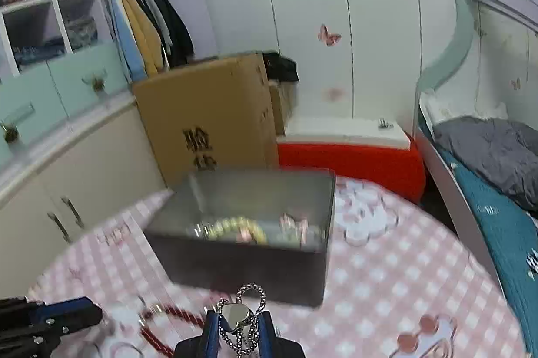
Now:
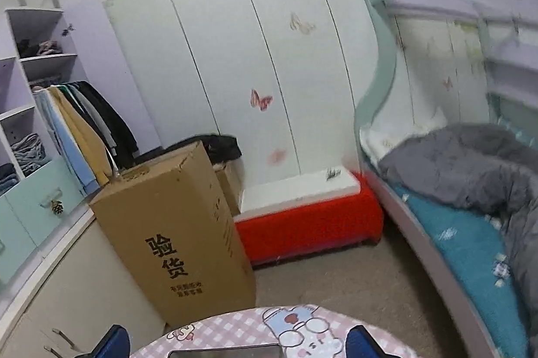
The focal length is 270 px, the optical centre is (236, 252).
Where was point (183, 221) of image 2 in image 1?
[227, 117]
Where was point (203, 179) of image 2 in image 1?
[256, 83]
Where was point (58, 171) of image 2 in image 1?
[107, 54]
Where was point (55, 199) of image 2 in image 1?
[99, 78]
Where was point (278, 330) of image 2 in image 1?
hidden
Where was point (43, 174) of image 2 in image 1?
[92, 53]
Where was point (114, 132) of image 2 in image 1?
[172, 32]
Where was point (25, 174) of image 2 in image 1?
[73, 49]
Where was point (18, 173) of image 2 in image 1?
[66, 46]
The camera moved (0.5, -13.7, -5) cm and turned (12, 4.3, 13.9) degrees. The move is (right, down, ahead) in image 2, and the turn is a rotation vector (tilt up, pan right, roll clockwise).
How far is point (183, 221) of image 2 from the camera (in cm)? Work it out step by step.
Same point in image 1: (227, 117)
Lens distortion: too large to triangulate
Depth by eye ~ 95.0 cm
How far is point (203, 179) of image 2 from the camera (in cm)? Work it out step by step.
Same point in image 1: (256, 83)
Lens distortion: too large to triangulate
Depth by eye ~ 97.3 cm
